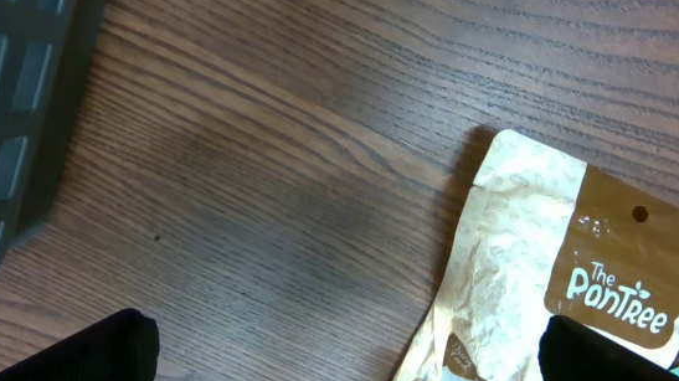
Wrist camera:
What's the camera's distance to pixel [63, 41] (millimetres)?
Maybe 152 mm.
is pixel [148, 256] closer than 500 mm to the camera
Yep
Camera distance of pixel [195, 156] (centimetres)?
I'd say 20.1 cm.
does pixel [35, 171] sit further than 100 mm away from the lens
Yep
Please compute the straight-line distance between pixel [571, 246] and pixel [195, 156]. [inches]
That's roughly 7.0 in.
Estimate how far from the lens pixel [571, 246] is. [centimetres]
17.1 cm or so.
